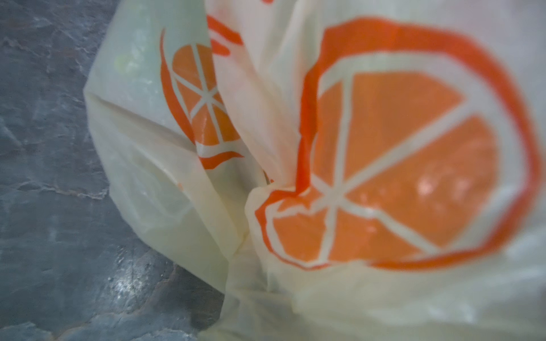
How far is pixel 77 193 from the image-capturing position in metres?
0.099

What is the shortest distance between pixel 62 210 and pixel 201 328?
0.096 metres

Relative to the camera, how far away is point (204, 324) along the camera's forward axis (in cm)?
11.3

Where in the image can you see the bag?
(148, 132)

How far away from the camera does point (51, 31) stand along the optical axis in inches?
3.98

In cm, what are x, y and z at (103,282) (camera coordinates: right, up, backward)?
(-8.9, -5.8, -10.0)

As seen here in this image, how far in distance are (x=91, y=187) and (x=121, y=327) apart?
7.1cm

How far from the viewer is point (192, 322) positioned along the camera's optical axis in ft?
0.366

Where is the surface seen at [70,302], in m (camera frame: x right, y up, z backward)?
(-0.100, -0.064, -0.095)

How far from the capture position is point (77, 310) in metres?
0.095

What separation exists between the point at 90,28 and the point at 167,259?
130 mm

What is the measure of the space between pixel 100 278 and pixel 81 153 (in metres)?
0.062

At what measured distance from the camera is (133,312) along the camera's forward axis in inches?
4.05

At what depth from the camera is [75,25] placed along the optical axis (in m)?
0.105

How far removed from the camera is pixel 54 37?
10.1 centimetres
